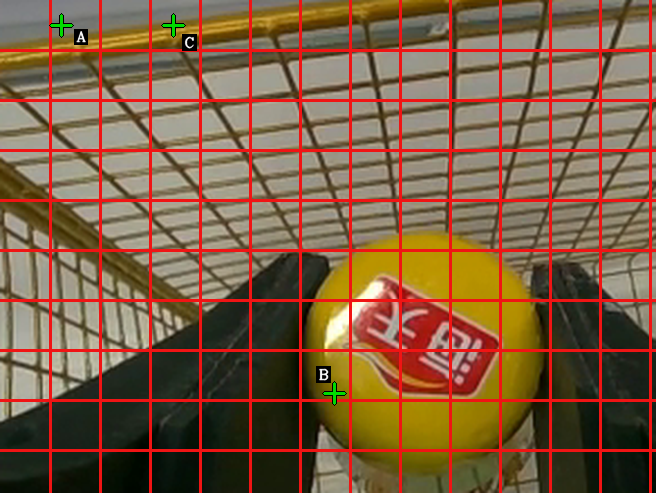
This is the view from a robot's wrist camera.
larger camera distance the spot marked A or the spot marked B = The spot marked A.
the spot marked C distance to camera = 12.6 centimeters.
